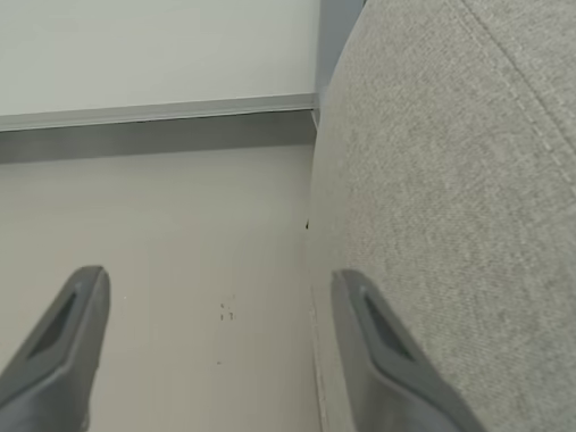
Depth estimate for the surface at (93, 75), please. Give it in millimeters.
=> Close to 592 mm.
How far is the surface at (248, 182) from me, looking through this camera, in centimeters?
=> Somewhere near 64.3 cm.
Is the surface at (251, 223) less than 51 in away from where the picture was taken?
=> yes
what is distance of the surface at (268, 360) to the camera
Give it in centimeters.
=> Estimated at 47.1 cm.
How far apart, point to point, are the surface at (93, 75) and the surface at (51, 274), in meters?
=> About 0.224 m.
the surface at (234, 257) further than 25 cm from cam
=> yes
